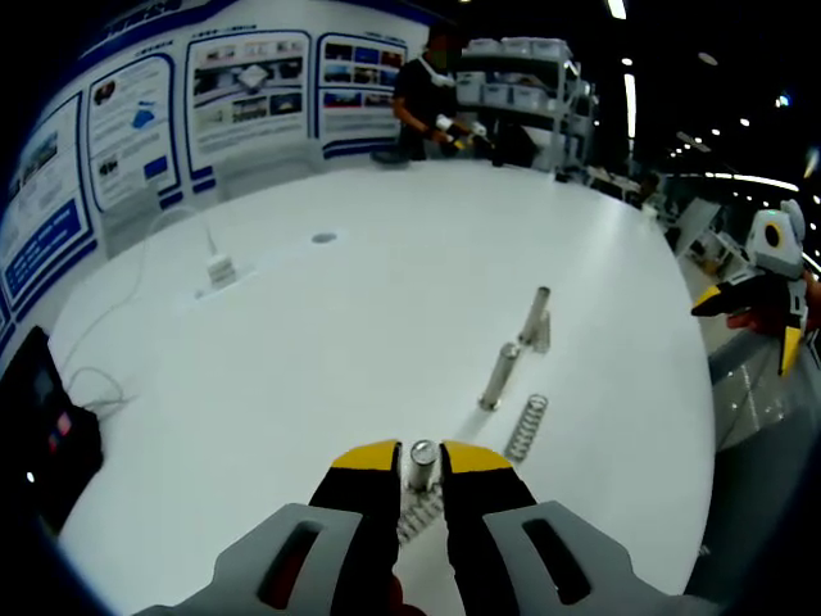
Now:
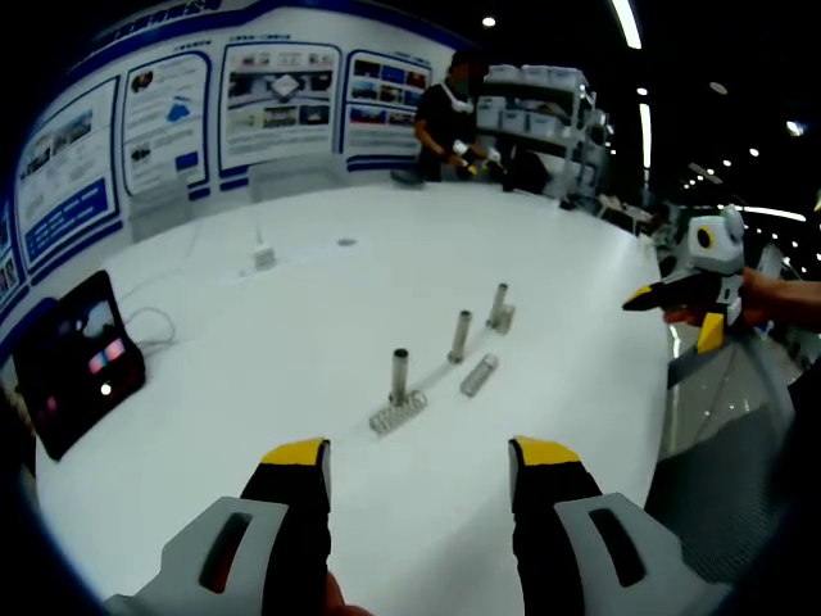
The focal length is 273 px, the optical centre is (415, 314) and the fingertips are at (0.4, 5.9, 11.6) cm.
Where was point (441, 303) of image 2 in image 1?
[442, 305]
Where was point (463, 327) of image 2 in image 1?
[505, 368]
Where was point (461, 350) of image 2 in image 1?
[499, 393]
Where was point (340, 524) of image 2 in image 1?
out of view
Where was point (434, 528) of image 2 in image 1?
out of view
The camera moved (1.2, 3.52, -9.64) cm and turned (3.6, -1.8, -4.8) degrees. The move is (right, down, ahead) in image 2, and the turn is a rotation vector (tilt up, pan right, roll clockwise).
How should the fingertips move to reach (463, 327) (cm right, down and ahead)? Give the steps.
Same point in image 1: (505, 368)
Lens distortion: small
Without the rotation = (505, 368) rotated by (-3.6, 1.8, 4.8) degrees = (510, 395)
Parallax in y = 395 - 327 = 68 px
Pixels from centre = 395 - 314 = 81 px
Depth = (focal length × move down - pixels from centre × move ahead) / parallax = (273 × 3.52 - 81 × (-9.64)) / 68 = (960.96 - (-780.84)) / 68 = 1741.8 / 68 = 25.6 cm
Right of the camera = (x - centre x) × depth / focal length = (463 - 415) × 25.6 / 273 = 4.5 cm
Down from the camera = (y - centre y) × depth / focal length = (327 - 314) × 25.6 / 273 = 1.2 cm
Offset = (right, down, depth) - fingertips = (4.5, 1.2, 25.6) - (0.4, 5.9, 11.6) = (4.1, -4.7, 14.0) cm
Between the fingers? no
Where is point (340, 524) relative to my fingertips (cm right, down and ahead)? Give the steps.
Same point in image 1: out of view, so can't triangulate
Estimated depth ≈ 13.7 cm
Right of the camera ≈ -5.0 cm
Down from the camera ≈ 13.9 cm
Offset = (right, down, depth) - fingertips = (-5.0, 13.9, 13.7) - (0.4, 5.9, 11.6) = (-5.4, 8.0, 2.1) cm
Between the fingers? no
